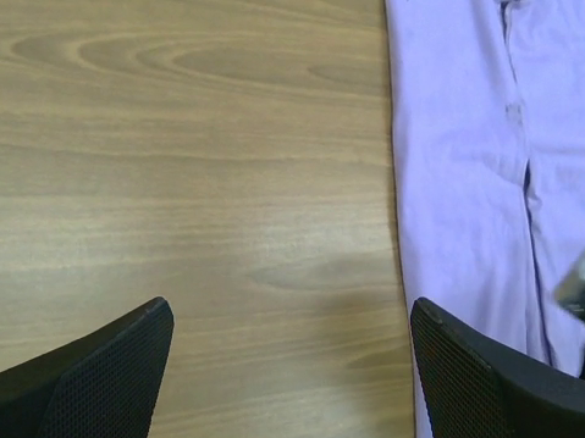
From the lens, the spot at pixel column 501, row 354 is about 94 mm away.
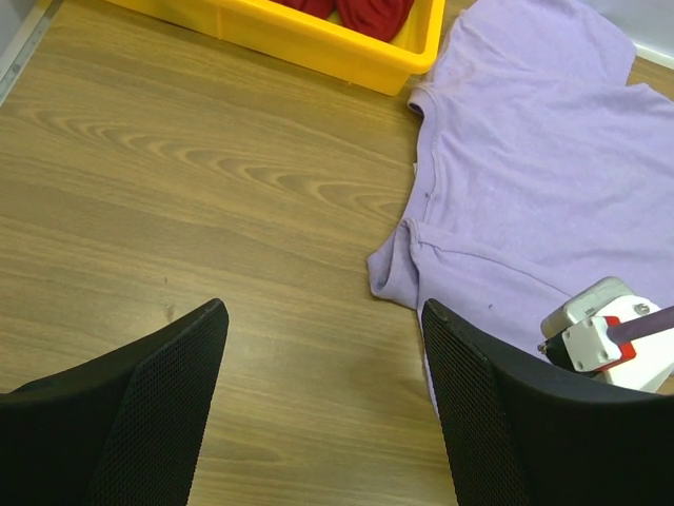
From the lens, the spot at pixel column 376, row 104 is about 399 mm away.
